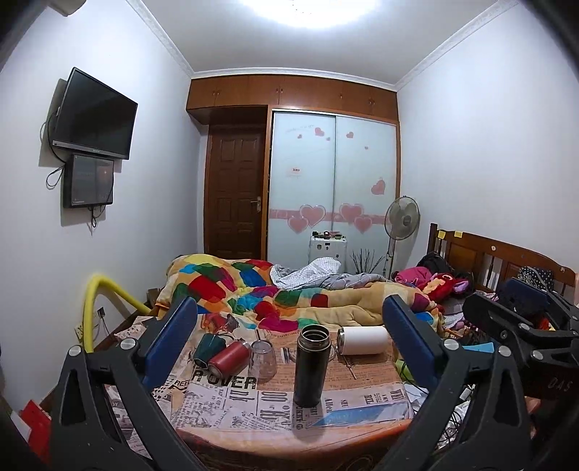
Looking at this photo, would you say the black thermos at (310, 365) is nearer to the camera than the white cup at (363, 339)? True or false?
true
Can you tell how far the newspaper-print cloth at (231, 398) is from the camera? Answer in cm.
39.4 cm
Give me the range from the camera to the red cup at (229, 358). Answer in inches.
18.8 in
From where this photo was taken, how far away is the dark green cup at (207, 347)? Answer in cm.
49.2 cm
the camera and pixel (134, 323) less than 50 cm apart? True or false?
false
